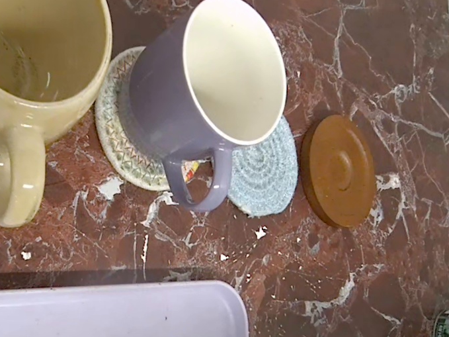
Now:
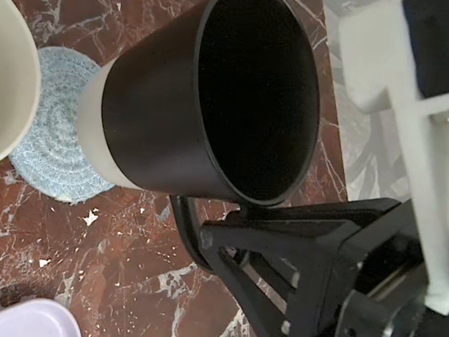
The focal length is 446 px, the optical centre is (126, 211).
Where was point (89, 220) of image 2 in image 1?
[259, 234]
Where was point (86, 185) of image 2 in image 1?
[263, 204]
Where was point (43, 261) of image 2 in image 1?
[223, 257]
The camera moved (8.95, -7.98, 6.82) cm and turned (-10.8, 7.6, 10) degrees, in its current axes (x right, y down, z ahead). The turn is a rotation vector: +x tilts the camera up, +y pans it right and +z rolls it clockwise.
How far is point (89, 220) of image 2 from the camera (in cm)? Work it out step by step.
In image 1: (259, 234)
Lens distortion: small
Corrected for the turn = (259, 234) rotated by (10.8, -7.6, -10) degrees = (193, 132)
Parallax in x = 193 - 89 = 104 px
Pixels from centre = 193 - 126 = 67 px
Depth = (focal length * move right - pixels from centre * move ahead) / parallax = (446 * 8.95 - 67 * 6.82) / 104 = (3991.7 - 456.94) / 104 = 3534.76 / 104 = 34.0 cm
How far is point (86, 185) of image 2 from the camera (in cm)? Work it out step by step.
In image 1: (263, 204)
Lens distortion: small
Corrected for the turn = (263, 204) rotated by (10.8, -7.6, -10) degrees = (193, 102)
Parallax in x = 193 - 86 = 107 px
Pixels from centre = 193 - 126 = 67 px
Depth = (focal length * move right - pixels from centre * move ahead) / parallax = (446 * 8.95 - 67 * 6.82) / 107 = (3991.7 - 456.94) / 107 = 3534.76 / 107 = 33.0 cm
